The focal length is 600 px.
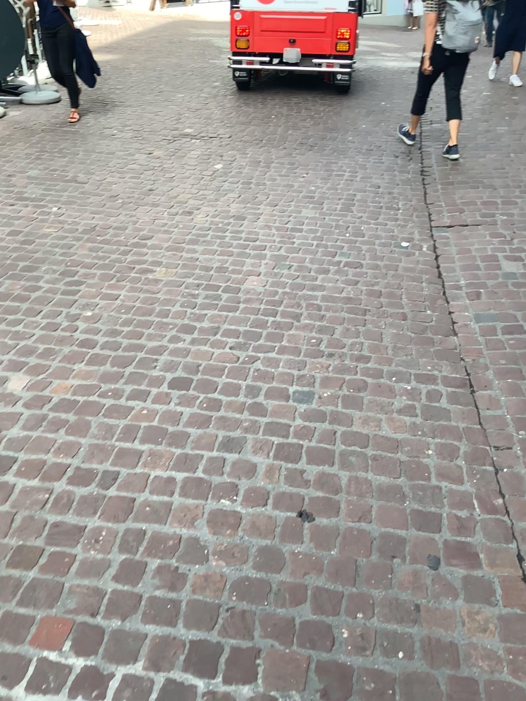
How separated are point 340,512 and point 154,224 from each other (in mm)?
2453

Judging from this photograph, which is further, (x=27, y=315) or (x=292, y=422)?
(x=27, y=315)

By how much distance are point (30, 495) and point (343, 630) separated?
1.04 metres

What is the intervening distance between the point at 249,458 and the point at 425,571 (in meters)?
0.66

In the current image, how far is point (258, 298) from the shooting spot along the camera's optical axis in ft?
9.74

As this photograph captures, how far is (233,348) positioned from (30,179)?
2762 millimetres

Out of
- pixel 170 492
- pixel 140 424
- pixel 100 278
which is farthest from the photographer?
pixel 100 278

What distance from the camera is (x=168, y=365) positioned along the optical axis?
249 centimetres

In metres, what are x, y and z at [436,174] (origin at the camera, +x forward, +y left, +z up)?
(4.66, -1.35, 1.38)

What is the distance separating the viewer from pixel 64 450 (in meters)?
2.07

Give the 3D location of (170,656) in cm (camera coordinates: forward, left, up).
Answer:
(147, 22, -74)

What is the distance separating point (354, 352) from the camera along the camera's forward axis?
8.44ft

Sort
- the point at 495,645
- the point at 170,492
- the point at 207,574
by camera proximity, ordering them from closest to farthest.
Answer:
the point at 495,645 < the point at 207,574 < the point at 170,492

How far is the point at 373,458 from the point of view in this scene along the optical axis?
2.03 meters

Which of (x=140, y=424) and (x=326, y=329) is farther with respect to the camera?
(x=326, y=329)

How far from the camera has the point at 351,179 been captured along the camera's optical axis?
4.51m

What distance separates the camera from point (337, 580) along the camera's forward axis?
164cm

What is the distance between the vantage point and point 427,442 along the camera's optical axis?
210cm

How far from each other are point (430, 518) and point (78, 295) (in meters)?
2.00

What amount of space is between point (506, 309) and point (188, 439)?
1.70m

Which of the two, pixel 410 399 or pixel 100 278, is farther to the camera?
pixel 100 278

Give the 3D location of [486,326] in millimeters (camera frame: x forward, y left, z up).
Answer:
(2753, -1032, 111)

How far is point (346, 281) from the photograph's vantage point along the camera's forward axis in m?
3.13
